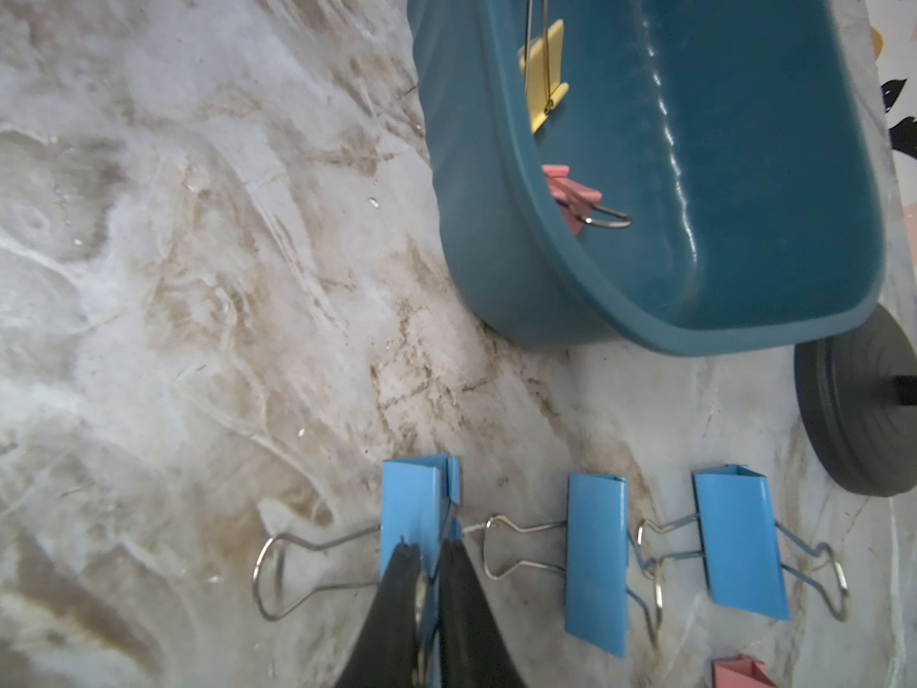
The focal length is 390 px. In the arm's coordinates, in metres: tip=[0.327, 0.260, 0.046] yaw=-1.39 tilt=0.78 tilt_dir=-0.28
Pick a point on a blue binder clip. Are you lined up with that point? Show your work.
Blue binder clip: pixel (735, 517)
Spot straight below the gripper: (433, 561)
Error right in the image: about 0.145 m
Error up in the image: about -0.002 m
Image right, in the arm's axes = (cos(yaw), sin(yaw)) = (cos(-1.39), sin(-1.39)) = (0.180, -0.984)
Image up, in the arm's axes = (-sin(yaw), cos(yaw)) = (0.984, 0.180)
Move = error right * image right + error up * image up = 0.145 * (0.180, -0.984) + (-0.002) * (0.984, 0.180) = (0.024, -0.143) m
Target = tip + move = (0.327, 0.260) + (0.024, -0.143) = (0.351, 0.117) m
Distance to move = sqrt(0.024^2 + (-0.143)^2) = 0.145 m
Lined up (within 0.02 m)? 0.145 >= 0.02, so no
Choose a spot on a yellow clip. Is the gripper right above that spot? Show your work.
Yellow clip: pixel (548, 89)
Spot straight below the gripper: (433, 561)
Error right in the image: about 0.056 m
Error up in the image: about 0.160 m
Image right, in the arm's axes = (cos(yaw), sin(yaw)) = (cos(-1.39), sin(-1.39)) = (0.180, -0.984)
Image up, in the arm's axes = (-sin(yaw), cos(yaw)) = (0.984, 0.180)
Move = error right * image right + error up * image up = 0.056 * (0.180, -0.984) + 0.160 * (0.984, 0.180) = (0.168, -0.026) m
Target = tip + move = (0.327, 0.260) + (0.168, -0.026) = (0.495, 0.234) m
Distance to move = sqrt(0.168^2 + (-0.026)^2) = 0.170 m
Lined up (within 0.02 m)? 0.170 >= 0.02, so no
